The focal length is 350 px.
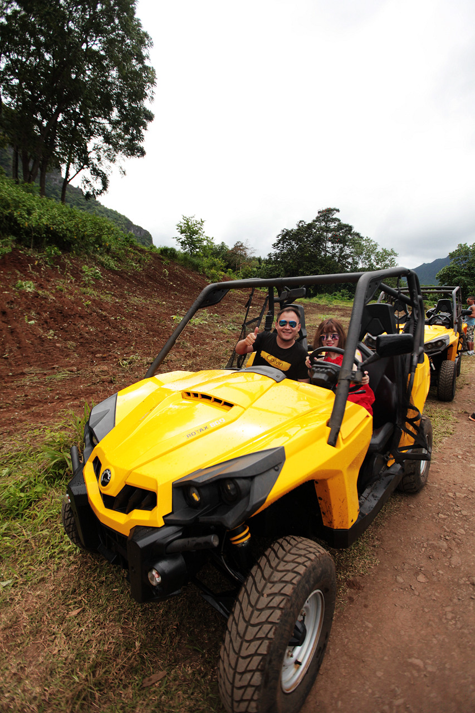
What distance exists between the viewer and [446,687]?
1476 millimetres

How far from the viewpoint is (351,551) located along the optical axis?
2240mm

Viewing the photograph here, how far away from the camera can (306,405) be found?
175 cm

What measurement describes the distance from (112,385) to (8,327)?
3.05 metres

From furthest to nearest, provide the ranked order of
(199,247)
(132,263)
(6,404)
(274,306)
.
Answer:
(199,247)
(132,263)
(6,404)
(274,306)

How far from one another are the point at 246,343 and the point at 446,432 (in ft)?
9.69

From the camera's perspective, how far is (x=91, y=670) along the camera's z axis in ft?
4.90

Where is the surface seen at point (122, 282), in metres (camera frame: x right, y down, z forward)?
(-3.92, -2.52, 12.11)

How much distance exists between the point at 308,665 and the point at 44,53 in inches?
895

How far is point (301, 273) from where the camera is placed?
3344cm

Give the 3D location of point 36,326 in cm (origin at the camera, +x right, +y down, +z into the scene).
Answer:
(-393, -59, 693)

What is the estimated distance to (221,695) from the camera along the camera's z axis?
1.20 m

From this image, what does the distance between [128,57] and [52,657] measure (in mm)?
22471

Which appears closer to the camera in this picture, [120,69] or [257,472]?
[257,472]

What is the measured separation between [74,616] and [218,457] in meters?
1.21

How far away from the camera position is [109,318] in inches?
334

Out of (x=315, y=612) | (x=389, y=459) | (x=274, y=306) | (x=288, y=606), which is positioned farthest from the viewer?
(x=274, y=306)

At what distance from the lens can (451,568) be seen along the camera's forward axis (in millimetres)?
2160

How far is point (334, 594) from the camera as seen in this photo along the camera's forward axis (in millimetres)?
1491

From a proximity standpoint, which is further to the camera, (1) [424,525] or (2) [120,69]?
(2) [120,69]

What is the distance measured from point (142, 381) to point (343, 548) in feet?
4.94

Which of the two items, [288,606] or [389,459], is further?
[389,459]

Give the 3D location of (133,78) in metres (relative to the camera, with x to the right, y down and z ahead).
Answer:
(-5.13, -13.77, 17.55)
